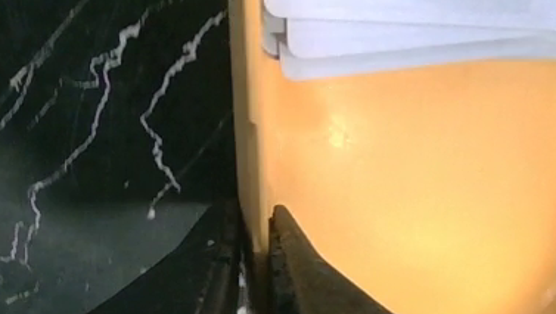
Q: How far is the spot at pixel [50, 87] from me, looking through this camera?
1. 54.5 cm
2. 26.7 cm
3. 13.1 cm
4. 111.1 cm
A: 3
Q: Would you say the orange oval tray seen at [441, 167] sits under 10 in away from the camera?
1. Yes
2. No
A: 1
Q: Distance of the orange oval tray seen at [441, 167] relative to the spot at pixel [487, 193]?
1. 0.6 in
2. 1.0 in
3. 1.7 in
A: 1
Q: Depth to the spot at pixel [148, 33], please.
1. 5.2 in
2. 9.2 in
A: 1
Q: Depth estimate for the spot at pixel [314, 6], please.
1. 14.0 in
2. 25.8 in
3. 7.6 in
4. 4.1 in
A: 4
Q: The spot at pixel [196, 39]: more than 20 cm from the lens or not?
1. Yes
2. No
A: 2
